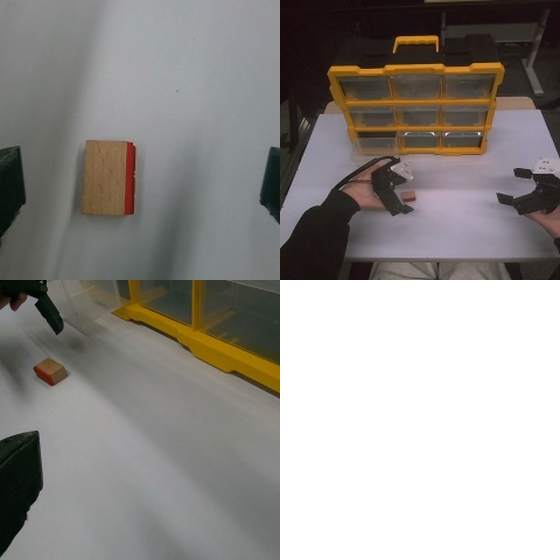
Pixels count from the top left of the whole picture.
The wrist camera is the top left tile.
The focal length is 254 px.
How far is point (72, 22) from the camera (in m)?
0.16
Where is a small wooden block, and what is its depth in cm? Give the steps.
Pixel: (106, 177)
Edge pixels: (107, 215), (109, 141)
Size in pixels = √((109 - 107)² + (215 - 141)²) = 74 px
Physical size ≈ 3.5 cm
Depth = focal length × physical size / size in pixels = 254 × 3.5 / 74 = 12.0 cm
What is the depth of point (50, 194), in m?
0.14
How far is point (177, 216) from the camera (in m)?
0.13
